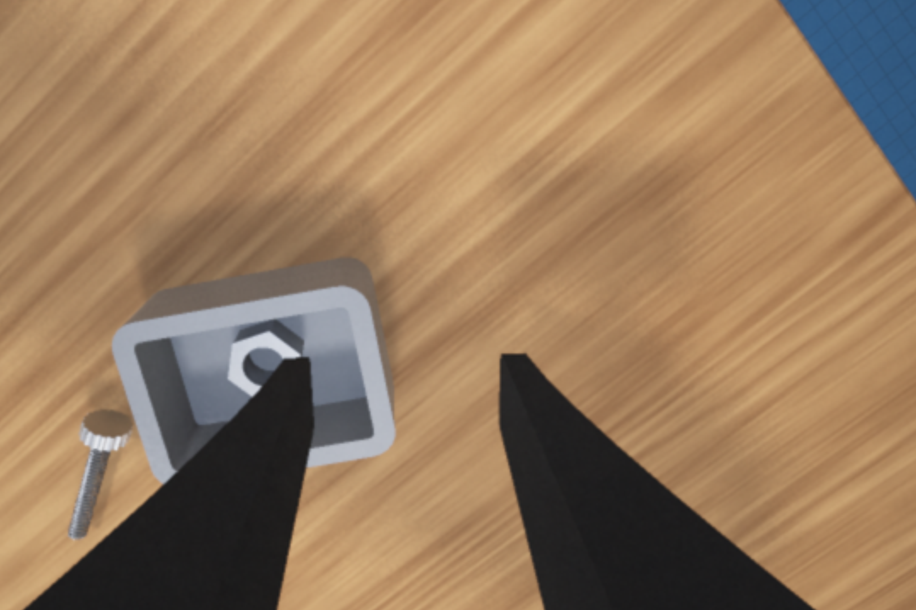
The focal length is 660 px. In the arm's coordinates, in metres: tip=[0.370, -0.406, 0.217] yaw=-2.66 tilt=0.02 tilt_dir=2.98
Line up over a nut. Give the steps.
Nut: at (260, 337)
Where the gripper would land: (396, 242)
Gap right in the picture ≈ -0.052 m
Gap up in the picture ≈ -0.031 m
Picture right, in the arm's axes = (cos(yaw), sin(yaw)) = (cos(-2.66), sin(-2.66)) = (-0.886, -0.463)
Picture up, in the arm's axes = (-sin(yaw), cos(yaw)) = (0.463, -0.886)
Move = gap right × picture right + gap up × picture up = -0.052 × (-0.886, -0.463) + (-0.031) × (0.463, -0.886) = (0.032, 0.052) m
Target = tip + move = (0.370, -0.406) + (0.032, 0.052) = (0.402, -0.354) m
Length of the move = √(0.032² + 0.052²) = 0.061 m
Lined up already (within 0.02 m)? 0.061 ≥ 0.02, so no
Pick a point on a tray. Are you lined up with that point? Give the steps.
Tray: at (196, 366)
Where the gripper would land: (396, 242)
Gap right in the picture ≈ -0.082 m
Gap up in the picture ≈ -0.049 m
Picture right, in the arm's axes = (cos(yaw), sin(yaw)) = (cos(-2.66), sin(-2.66)) = (-0.886, -0.463)
Picture up, in the arm's axes = (-sin(yaw), cos(yaw)) = (0.463, -0.886)
Move = gap right × picture right + gap up × picture up = -0.082 × (-0.886, -0.463) + (-0.049) × (0.463, -0.886) = (0.050, 0.081) m
Target = tip + move = (0.370, -0.406) + (0.050, 0.081) = (0.420, -0.325) m
Length of the move = √(0.050² + 0.081²) = 0.095 m
Lined up (within 0.02 m)? 0.095 ≥ 0.02, so no
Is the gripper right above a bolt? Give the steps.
Bolt: at (101, 439)
Where the gripper would land: (396, 242)
Gap right in the picture ≈ -0.116 m
Gap up in the picture ≈ -0.071 m
Picture right, in the arm's axes = (cos(yaw), sin(yaw)) = (cos(-2.66), sin(-2.66)) = (-0.886, -0.463)
Picture up, in the arm's axes = (-sin(yaw), cos(yaw)) = (0.463, -0.886)
Move = gap right × picture right + gap up × picture up = -0.116 × (-0.886, -0.463) + (-0.071) × (0.463, -0.886) = (0.070, 0.117) m
Target = tip + move = (0.370, -0.406) + (0.070, 0.117) = (0.440, -0.289) m
Length of the move = √(0.070² + 0.117²) = 0.136 m
Lined up (within 0.02 m)? 0.136 ≥ 0.02, so no
